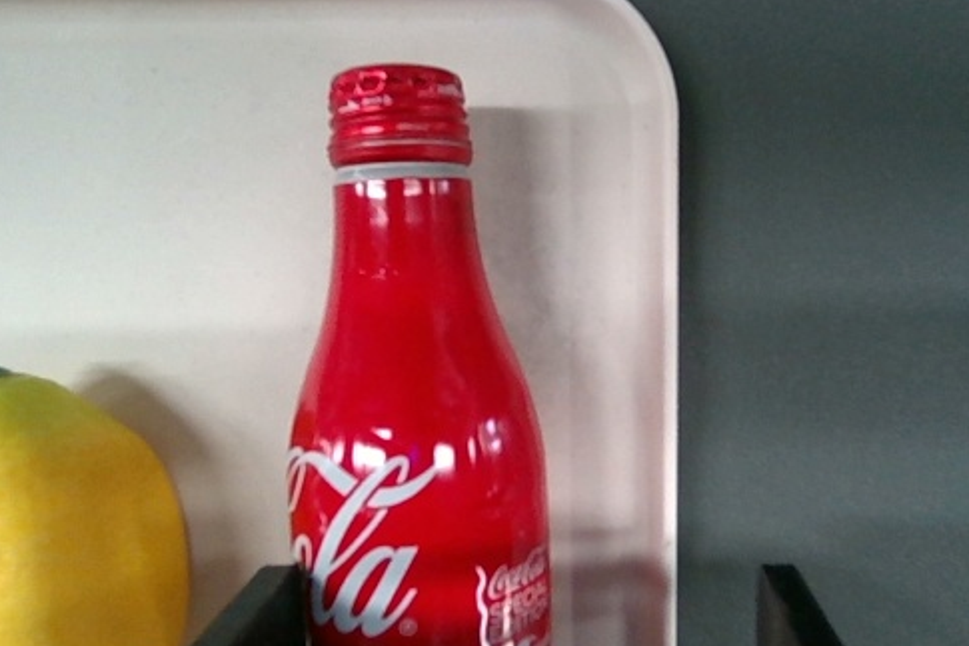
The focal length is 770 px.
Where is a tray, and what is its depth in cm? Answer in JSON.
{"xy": [128, 175], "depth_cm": 18.4}
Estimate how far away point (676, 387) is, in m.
0.189
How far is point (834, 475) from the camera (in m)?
0.191
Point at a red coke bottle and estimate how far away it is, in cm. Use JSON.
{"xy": [416, 449], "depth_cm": 13.2}
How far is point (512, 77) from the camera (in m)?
0.183
